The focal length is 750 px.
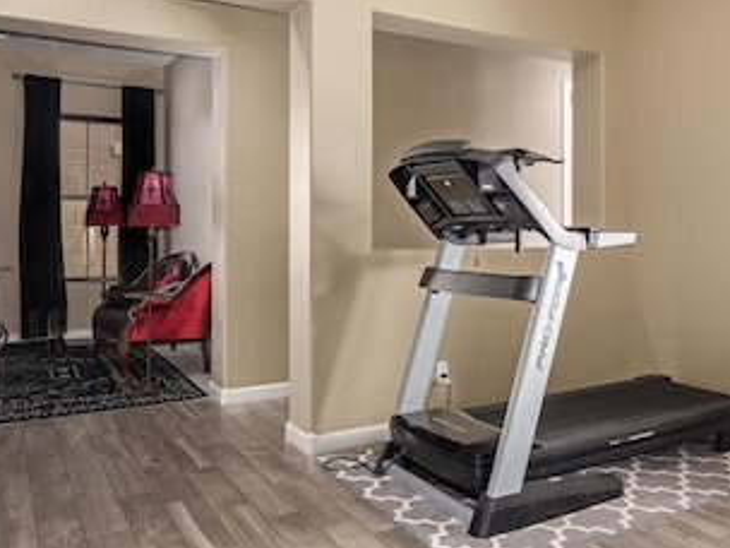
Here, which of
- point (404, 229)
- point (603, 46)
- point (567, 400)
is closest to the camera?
point (567, 400)

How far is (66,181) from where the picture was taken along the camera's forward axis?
868 cm

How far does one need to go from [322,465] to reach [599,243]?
5.87ft

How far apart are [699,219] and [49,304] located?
6602 millimetres

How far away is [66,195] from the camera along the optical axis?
869 cm

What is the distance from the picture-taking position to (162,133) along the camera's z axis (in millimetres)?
8669

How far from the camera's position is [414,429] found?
136 inches

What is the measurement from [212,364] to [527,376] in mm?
3334

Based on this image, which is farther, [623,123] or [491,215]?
[623,123]

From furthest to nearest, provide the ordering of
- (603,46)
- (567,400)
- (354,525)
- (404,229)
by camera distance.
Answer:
(404,229) > (603,46) > (567,400) > (354,525)

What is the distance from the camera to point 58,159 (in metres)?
8.45

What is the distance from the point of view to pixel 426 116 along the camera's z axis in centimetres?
593

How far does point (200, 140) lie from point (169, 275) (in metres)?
1.25

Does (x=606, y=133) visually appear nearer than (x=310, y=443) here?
No

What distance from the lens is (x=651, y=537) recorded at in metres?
2.80

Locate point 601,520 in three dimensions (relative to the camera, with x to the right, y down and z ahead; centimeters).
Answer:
(97, 101, 299)

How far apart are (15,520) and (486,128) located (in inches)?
167

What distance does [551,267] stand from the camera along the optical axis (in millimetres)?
3042

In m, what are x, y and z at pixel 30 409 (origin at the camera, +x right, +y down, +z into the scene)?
(-2.09, 0.86, 5.38)

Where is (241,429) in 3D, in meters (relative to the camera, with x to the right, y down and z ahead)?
(-0.69, 0.91, 4.73)

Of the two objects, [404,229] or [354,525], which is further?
[404,229]

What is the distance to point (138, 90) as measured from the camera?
8525mm

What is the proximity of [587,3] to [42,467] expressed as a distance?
413cm
